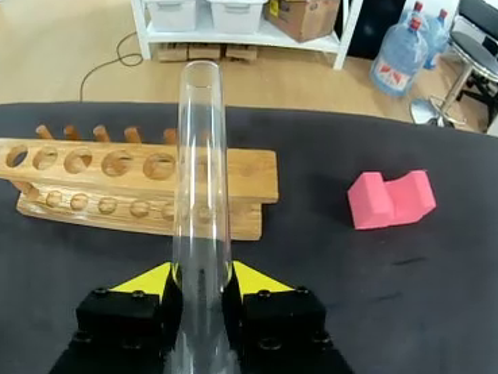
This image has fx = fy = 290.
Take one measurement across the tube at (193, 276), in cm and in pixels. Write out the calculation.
Real size ≈ 2.0 cm
Endpoints: (173, 276), (230, 276)
Size in pixels = 230 − 173 = 57 px
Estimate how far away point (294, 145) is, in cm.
29.5
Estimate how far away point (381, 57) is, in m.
1.352
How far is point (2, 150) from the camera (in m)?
0.193
